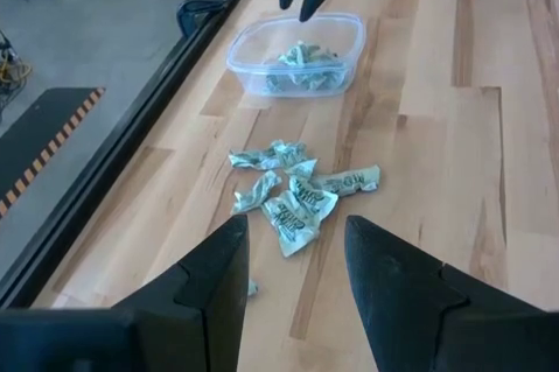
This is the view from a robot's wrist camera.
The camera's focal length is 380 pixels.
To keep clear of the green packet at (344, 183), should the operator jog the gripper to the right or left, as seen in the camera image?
left
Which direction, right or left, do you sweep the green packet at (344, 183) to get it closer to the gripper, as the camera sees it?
left
